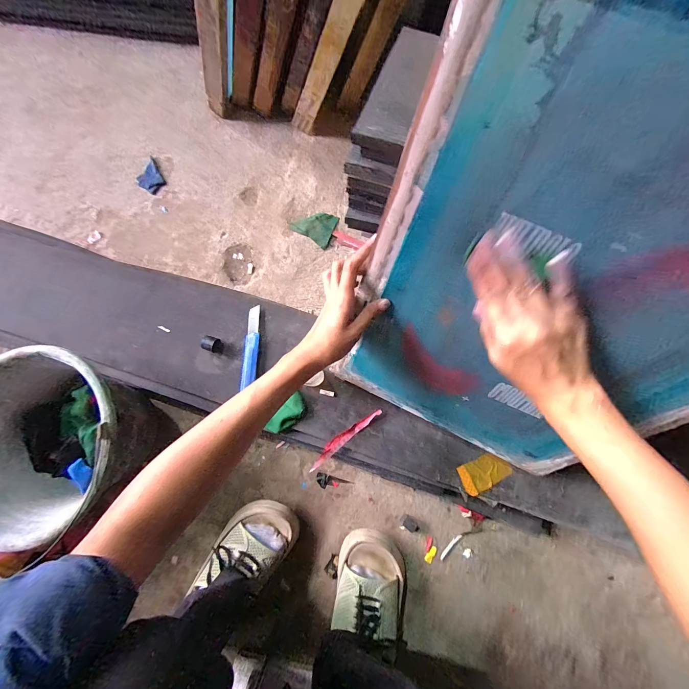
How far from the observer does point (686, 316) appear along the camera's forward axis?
22.6 cm

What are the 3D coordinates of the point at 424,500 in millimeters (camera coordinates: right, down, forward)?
(136, 265, 504)

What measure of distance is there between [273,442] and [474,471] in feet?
1.10

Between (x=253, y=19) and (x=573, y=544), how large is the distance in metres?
1.00

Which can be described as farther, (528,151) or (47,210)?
(47,210)

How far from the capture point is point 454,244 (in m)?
0.26

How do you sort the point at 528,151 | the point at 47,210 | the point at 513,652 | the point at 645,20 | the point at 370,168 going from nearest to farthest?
the point at 645,20 → the point at 528,151 → the point at 370,168 → the point at 513,652 → the point at 47,210

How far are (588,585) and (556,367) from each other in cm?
48.1

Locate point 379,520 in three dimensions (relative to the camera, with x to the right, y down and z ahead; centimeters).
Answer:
(5.9, 29.5, 49.7)

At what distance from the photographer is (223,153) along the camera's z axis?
2.083 ft

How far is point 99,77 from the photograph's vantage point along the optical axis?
61.0 cm

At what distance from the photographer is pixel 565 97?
0.17 metres

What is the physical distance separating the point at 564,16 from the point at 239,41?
0.60 meters

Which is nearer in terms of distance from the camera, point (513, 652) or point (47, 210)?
point (513, 652)

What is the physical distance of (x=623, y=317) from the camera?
243mm

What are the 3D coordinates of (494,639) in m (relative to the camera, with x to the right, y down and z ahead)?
(0.235, 0.461, 0.463)

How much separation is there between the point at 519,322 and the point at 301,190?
527 mm

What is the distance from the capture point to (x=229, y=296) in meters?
0.49

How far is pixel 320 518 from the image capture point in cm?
49.8

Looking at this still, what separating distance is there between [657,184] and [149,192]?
785 mm

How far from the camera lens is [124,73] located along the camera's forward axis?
62.4 cm

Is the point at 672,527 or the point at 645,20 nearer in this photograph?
the point at 645,20

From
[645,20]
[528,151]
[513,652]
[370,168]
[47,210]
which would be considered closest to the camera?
[645,20]
